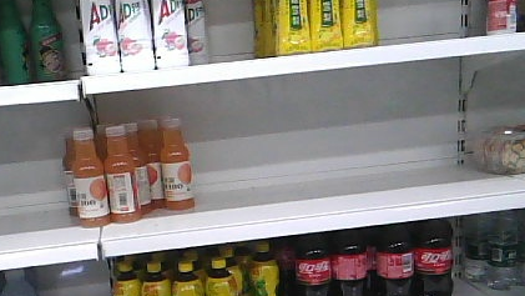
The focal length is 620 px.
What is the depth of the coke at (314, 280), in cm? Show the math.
Actual span ≈ 7.3 cm
Endpoints: (296, 280), (329, 280)
Span in the image = 329 − 296 = 33 px
Depth = focal length × actual span / span in the image = 620 × 7.3 / 33 = 137.2 cm
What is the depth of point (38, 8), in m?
1.289
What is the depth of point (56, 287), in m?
1.530
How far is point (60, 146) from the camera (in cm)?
143.8
